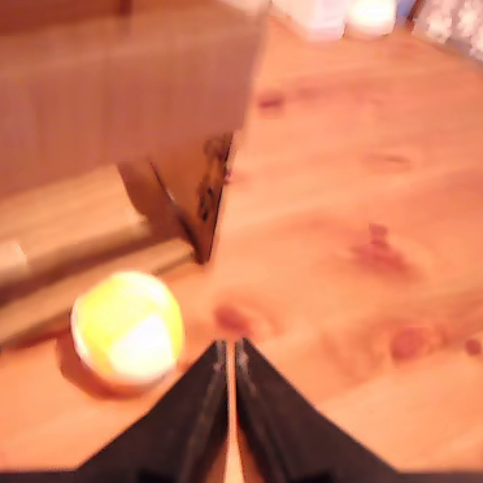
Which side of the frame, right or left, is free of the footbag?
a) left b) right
b

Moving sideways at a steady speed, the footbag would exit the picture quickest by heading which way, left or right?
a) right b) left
b

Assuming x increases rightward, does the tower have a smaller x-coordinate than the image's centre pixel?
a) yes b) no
a

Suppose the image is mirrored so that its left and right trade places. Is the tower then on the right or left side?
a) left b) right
b

